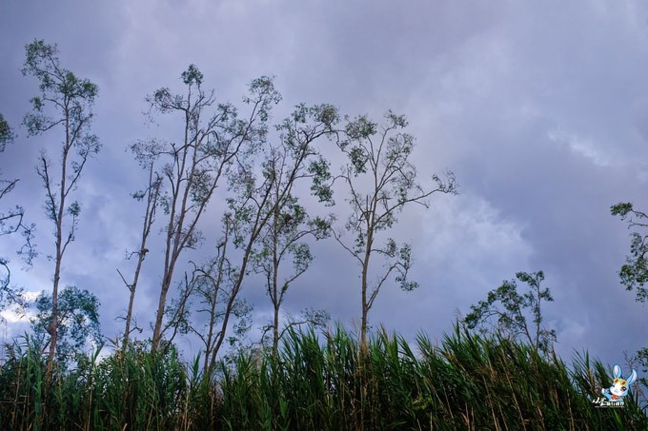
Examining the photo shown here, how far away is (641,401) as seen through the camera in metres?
8.26

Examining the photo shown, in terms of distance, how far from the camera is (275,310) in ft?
76.9

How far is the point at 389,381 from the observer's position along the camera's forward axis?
964 centimetres

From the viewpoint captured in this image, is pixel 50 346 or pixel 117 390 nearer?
pixel 117 390

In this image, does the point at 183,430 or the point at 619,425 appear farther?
the point at 183,430

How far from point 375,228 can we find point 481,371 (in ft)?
50.0

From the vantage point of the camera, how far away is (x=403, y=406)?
935 centimetres

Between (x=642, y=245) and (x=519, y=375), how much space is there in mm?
13651

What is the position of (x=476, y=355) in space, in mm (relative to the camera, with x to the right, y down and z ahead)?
(2510, 2307, 9609)

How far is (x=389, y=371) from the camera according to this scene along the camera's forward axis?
985 cm

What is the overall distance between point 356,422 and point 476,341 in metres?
2.43

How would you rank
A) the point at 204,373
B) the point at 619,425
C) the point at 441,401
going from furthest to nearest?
1. the point at 204,373
2. the point at 441,401
3. the point at 619,425

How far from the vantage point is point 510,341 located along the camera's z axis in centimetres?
970

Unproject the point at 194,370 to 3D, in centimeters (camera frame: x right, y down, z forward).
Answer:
(-237, 284, 1066)

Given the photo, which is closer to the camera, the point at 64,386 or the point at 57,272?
the point at 64,386

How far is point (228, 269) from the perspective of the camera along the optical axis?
26.5 m

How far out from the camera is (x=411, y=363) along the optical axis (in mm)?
9875

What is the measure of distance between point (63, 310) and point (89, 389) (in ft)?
43.9

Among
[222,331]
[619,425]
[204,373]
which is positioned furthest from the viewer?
[222,331]

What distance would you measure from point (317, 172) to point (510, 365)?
15898mm

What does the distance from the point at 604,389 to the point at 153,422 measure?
7.20m

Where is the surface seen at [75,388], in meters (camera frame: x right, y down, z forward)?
(-4.42, 3.10, 10.42)

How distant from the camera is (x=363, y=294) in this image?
2216 centimetres
